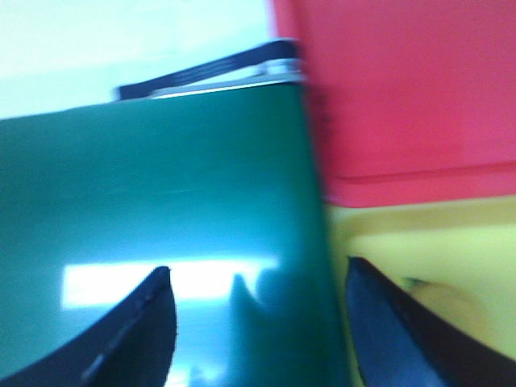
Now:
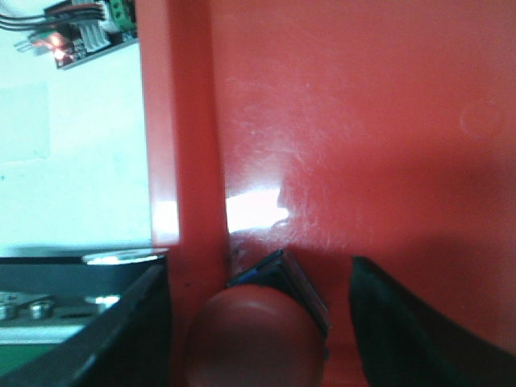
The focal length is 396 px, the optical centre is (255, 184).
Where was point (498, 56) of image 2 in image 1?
out of view
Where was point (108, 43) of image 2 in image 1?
out of view
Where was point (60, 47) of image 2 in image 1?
out of view
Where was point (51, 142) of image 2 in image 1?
[189, 45]
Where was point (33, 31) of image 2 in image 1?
out of view
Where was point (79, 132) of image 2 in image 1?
[210, 39]
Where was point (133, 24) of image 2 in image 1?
out of view
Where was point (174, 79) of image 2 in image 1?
out of view
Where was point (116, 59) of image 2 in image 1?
out of view
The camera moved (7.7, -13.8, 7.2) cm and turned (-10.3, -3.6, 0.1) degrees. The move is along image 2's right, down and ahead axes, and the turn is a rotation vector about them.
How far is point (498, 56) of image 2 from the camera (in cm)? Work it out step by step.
In image 1: out of view, so can't triangulate
Depth by eye ~ 17.2 cm
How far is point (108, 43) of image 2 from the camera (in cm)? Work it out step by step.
In image 1: out of view, so can't triangulate
Depth by eye ~ 20.6 cm
